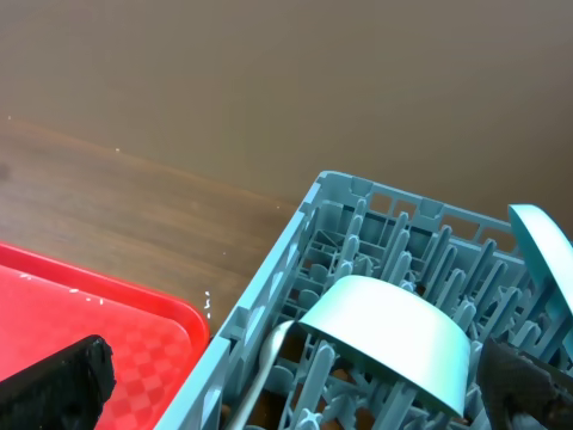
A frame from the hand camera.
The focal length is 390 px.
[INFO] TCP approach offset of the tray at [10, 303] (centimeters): 18.6
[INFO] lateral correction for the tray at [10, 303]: left
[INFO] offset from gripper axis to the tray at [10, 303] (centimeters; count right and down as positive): -23.8, 13.0
